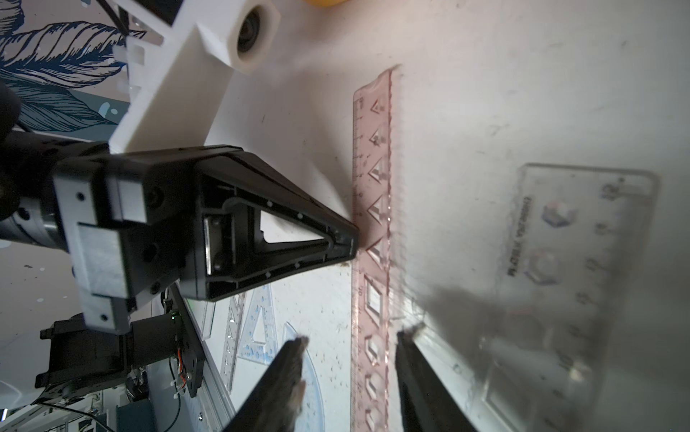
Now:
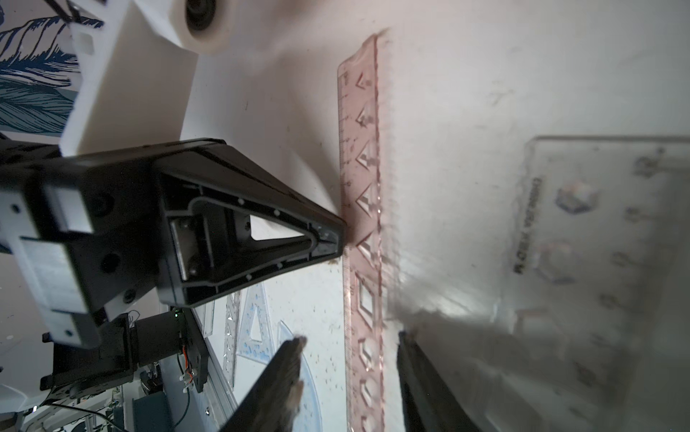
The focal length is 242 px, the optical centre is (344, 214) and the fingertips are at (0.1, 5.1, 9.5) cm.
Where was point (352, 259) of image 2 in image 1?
[361, 263]
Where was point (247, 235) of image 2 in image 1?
[261, 238]
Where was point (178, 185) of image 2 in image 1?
[214, 186]
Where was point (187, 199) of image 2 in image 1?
[221, 198]
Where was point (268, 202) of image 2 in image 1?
[293, 206]
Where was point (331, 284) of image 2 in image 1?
[340, 286]
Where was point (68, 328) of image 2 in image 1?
[105, 312]
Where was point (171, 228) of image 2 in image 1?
[204, 224]
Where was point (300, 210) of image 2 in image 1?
[320, 214]
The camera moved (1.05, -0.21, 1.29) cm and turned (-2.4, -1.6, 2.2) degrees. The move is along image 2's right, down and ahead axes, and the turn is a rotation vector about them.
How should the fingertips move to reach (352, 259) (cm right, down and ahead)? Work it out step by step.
Match in image 1: (361, 263)
Lens distortion: small
With the camera's turn undone = (361, 263) rotated by (2.4, 1.6, -2.2) degrees = (369, 252)
Parallax in x = 369 - 352 = 17 px
Pixels from centre = 369 - 344 = 25 px
Depth = (focal length * move right - pixels from centre * move ahead) / parallax = (242 * 1.05 - 25 * 1.29) / 17 = (254.1 - 32.25) / 17 = 221.85 / 17 = 13.0 cm
Right of the camera = (x - centre x) * depth / focal length = (352 - 344) * 13.0 / 242 = 0.4 cm
Down from the camera = (y - centre y) * depth / focal length = (259 - 214) * 13.0 / 242 = 2.4 cm
Offset = (right, down, depth) - fingertips = (0.4, 2.4, 13.0) - (0.1, 5.1, 9.5) = (0.3, -2.7, 3.5) cm
Between the fingers? no
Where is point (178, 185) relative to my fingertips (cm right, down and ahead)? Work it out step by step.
Match in image 1: (214, 186)
Lens distortion: small
With the camera's turn undone = (214, 186) rotated by (2.4, 1.6, -2.2) degrees = (221, 181)
Parallax in x = 221 - 178 = 43 px
Pixels from centre = 221 - 344 = -123 px
Depth = (focal length * move right - pixels from centre * move ahead) / parallax = (242 * 1.05 - (-123) * 1.29) / 43 = (254.1 - (-158.67)) / 43 = 412.77 / 43 = 9.6 cm
Right of the camera = (x - centre x) * depth / focal length = (178 - 344) * 9.6 / 242 = -6.6 cm
Down from the camera = (y - centre y) * depth / focal length = (185 - 214) * 9.6 / 242 = -1.2 cm
Offset = (right, down, depth) - fingertips = (-6.6, -1.2, 9.6) - (0.1, 5.1, 9.5) = (-6.7, -6.3, 0.1) cm
Between the fingers? no
